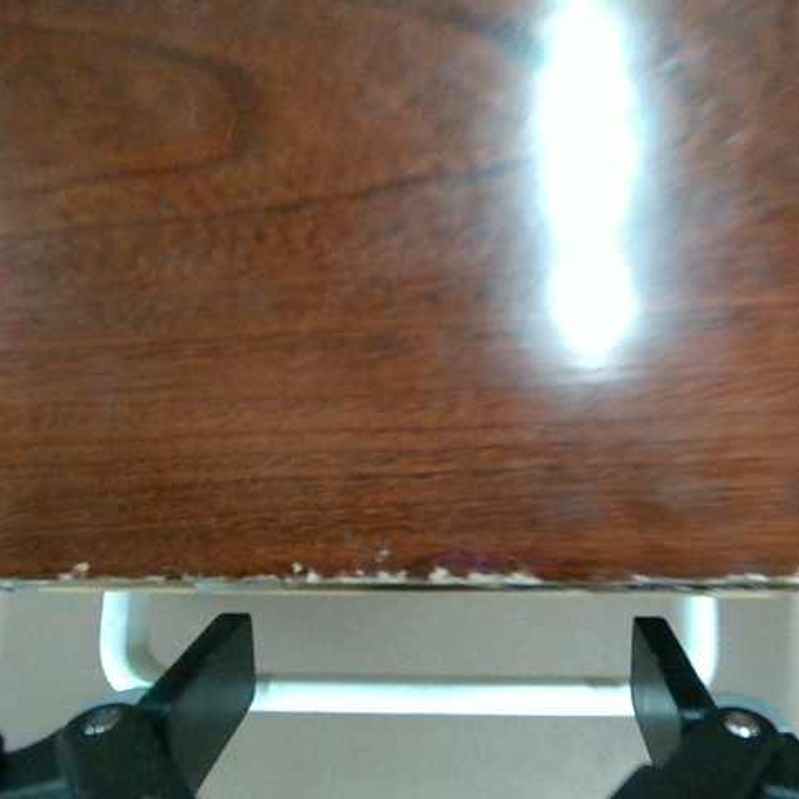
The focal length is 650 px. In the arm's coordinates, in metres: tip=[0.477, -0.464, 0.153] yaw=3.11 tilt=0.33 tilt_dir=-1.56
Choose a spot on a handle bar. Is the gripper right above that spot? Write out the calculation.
Handle bar: pixel (443, 696)
Spot straight below the gripper: (470, 609)
Offset right in the image ≈ -0.001 m
Offset up in the image ≈ -0.013 m
Image right, in the arm's axes = (cos(yaw), sin(yaw)) = (cos(3.11), sin(3.11)) = (-1.000, 0.032)
Image up, in the arm's axes = (-sin(yaw), cos(yaw)) = (-0.032, -1.000)
Move = offset right × image right + offset up × image up = -0.001 × (-1.000, 0.032) + (-0.013) × (-0.032, -1.000) = (0.001, 0.013) m
Goal = tip + move = (0.477, -0.464) + (0.001, 0.013) = (0.478, -0.451) m
Distance to move = √(0.001² + 0.013²) = 0.013 m
Lined up (within 0.02 m)? 0.013 < 0.02, so yes
